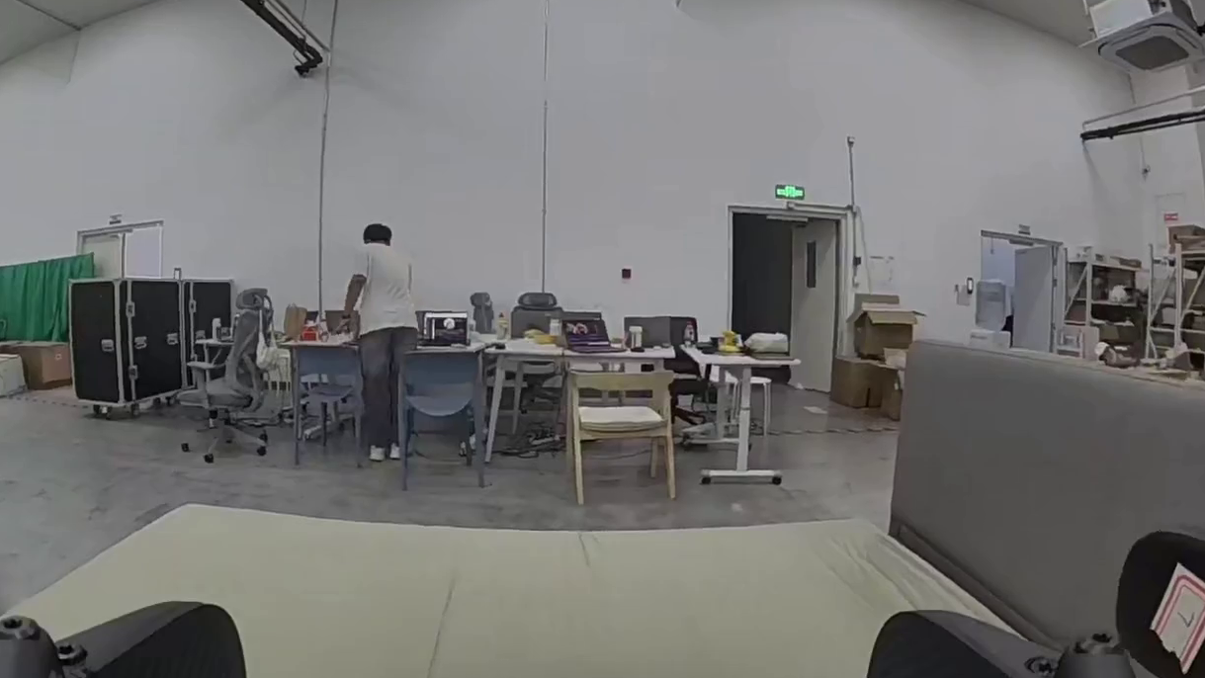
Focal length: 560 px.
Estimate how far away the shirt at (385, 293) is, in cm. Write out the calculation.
Real size ≈ 55.5 cm
Endpoints: (381, 244), (388, 327)
Size in the image = √((388 - 381)² + (327 - 244)²) = 83 px
Depth = focal length · real size / size in the image = 560 · 55.5 / 83 = 374.5 cm
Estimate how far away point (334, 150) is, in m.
5.855
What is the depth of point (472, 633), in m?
0.918
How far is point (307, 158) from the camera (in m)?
5.859
